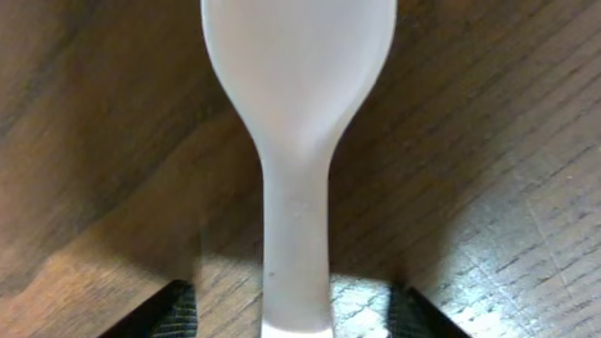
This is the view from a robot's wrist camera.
**How far into the scene is the white utensil, counting from the camera? Use meters. Return JSON.**
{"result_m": 0.076}

**From where this photo was taken, how far away is pixel x=582, y=253? Use meters. Return JSON.**
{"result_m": 0.089}

**For this image, determine the depth of the table @ x=564, y=126. Use meters. Return JSON.**
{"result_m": 0.080}

